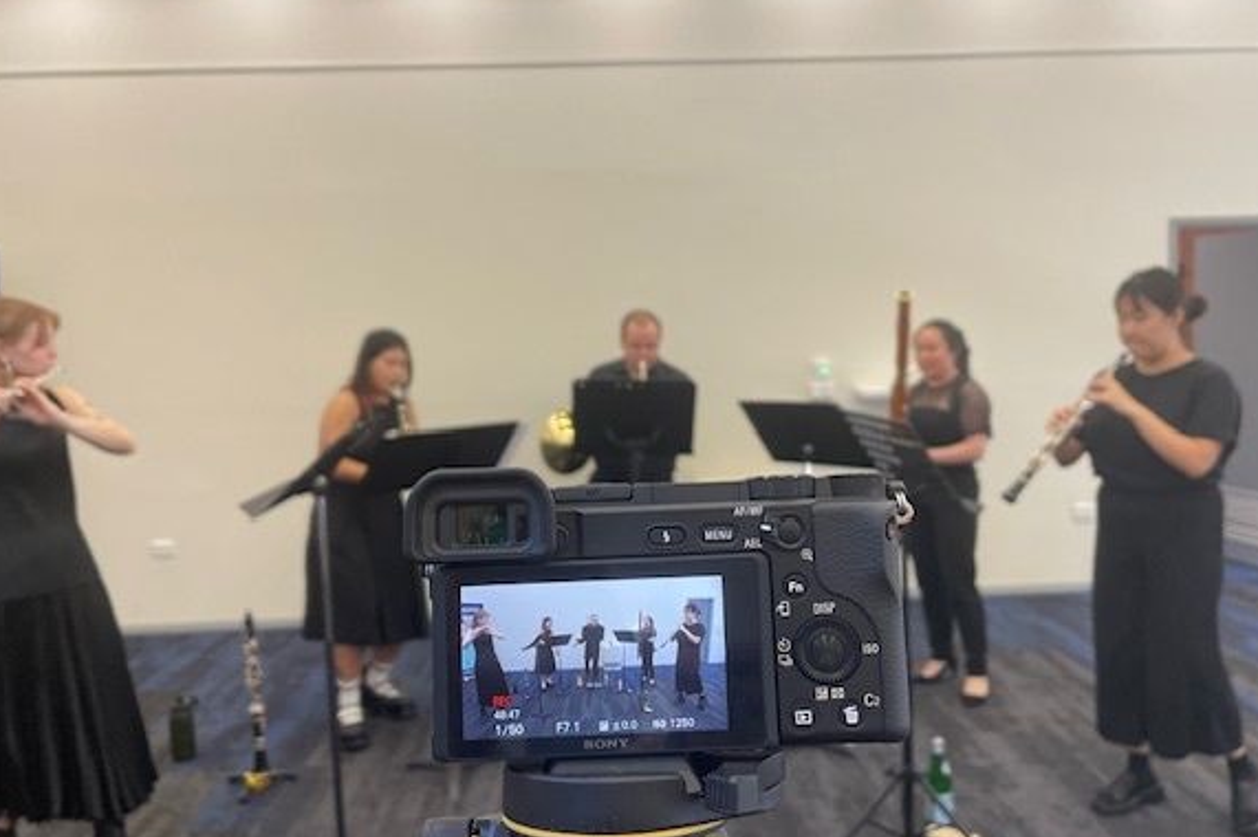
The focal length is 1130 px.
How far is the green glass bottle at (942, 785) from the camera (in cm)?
311.7
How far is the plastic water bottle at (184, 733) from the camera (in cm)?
393.2
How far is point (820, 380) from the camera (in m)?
5.840
